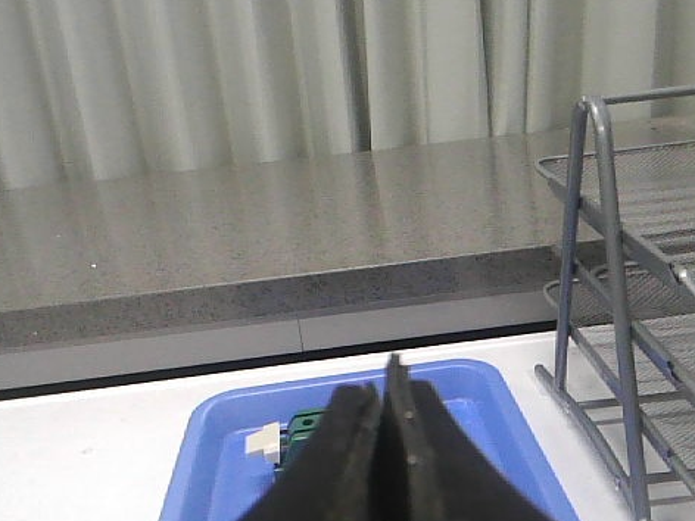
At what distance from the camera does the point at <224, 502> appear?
53.5 centimeters
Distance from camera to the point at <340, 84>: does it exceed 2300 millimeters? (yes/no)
no
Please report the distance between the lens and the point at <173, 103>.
117.8 centimeters
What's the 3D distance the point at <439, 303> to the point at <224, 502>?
30.1 centimeters
